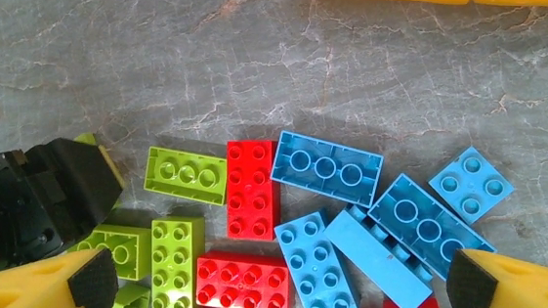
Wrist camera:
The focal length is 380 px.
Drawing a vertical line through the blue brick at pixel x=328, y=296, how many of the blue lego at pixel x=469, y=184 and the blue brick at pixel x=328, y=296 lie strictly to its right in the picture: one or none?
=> One.
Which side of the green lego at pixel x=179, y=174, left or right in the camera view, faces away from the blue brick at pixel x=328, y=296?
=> Left.
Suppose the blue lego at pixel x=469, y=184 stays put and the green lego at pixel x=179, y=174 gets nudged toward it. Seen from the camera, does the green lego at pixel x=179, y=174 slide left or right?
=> Right.
